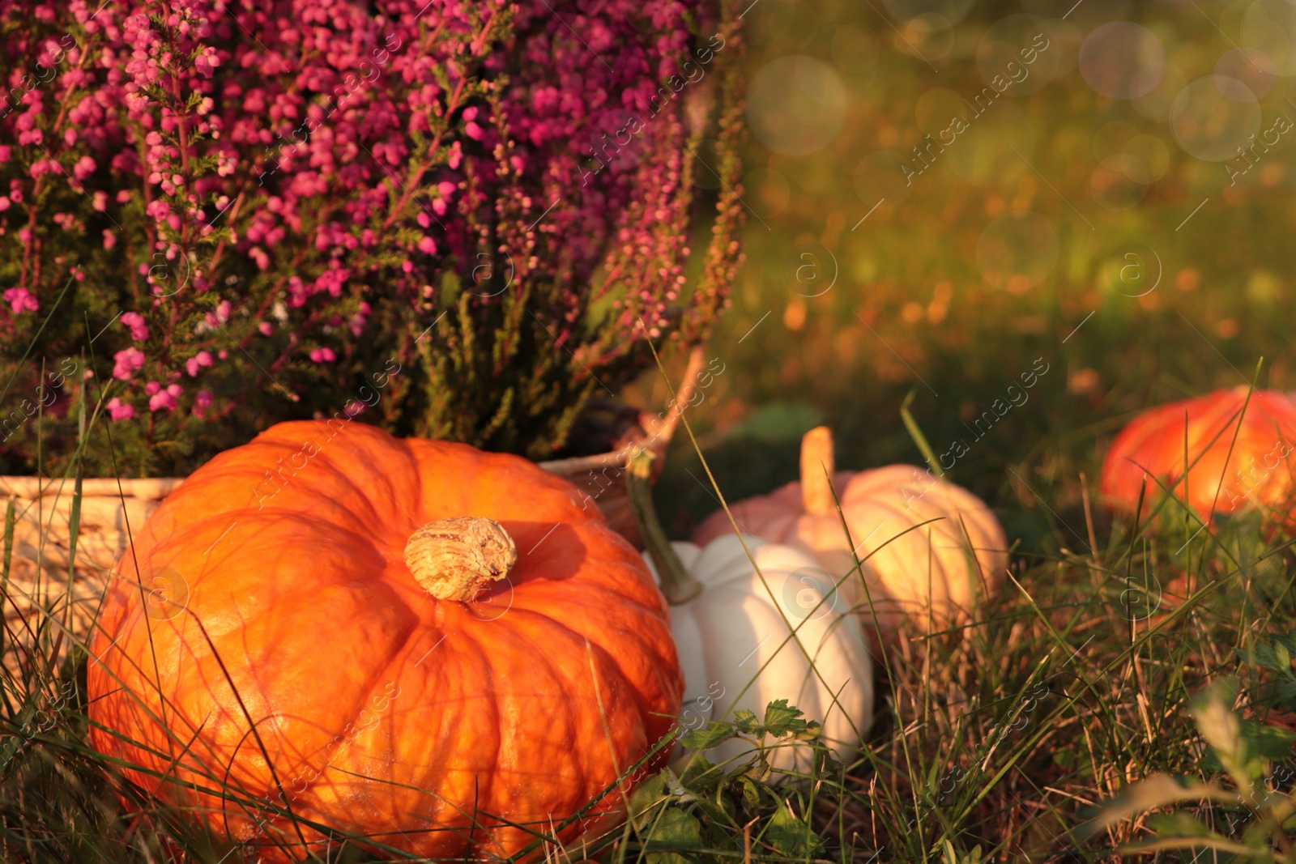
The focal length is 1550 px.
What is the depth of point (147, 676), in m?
0.38
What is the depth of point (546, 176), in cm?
47.8
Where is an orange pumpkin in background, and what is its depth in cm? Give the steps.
Location: (880, 538)
Edges: (712, 514), (1002, 576)
Apparent span = sqrt((1002 - 712)^2 + (576 - 514)^2) = 297 px
Real span: about 9.9 cm
Distance from the camera = focal length * real span / apparent span = 1550 * 9.9 / 297 = 51.7 cm
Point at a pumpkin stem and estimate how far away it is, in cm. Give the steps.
Location: (656, 535)
Edges: (630, 457), (682, 602)
Apparent span = sqrt((682 - 630)^2 + (602 - 457)^2) = 154 px
Real span: about 4.8 cm
Distance from the camera = focal length * real span / apparent span = 1550 * 4.8 / 154 = 48.3 cm
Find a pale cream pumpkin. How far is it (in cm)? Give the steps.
Location: (760, 636)
Edges: (630, 478), (859, 751)
Apparent span = sqrt((859 - 630)^2 + (751 - 478)^2) = 356 px
Real span: about 10.5 cm
Distance from the camera = focal length * real span / apparent span = 1550 * 10.5 / 356 = 45.7 cm
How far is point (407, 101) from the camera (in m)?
0.45
